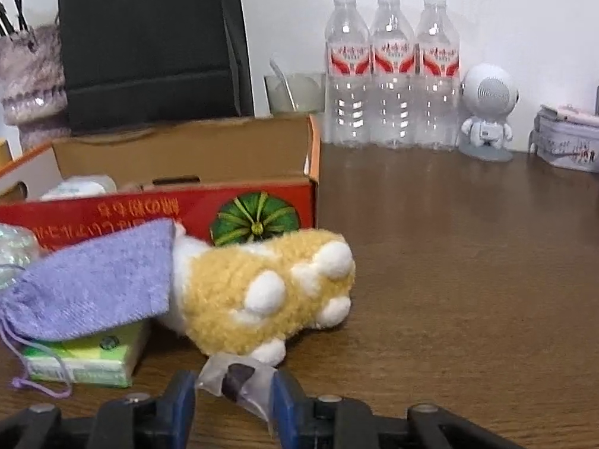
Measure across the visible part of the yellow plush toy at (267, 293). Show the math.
Actual size: about 9.9 cm
Opposite edges: (172, 281), (350, 304)
Size in the image = sqrt((350 - 172)^2 + (304 - 281)^2) = 179 px
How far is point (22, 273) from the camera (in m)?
0.256
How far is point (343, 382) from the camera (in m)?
0.217
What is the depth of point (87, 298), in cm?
22.2
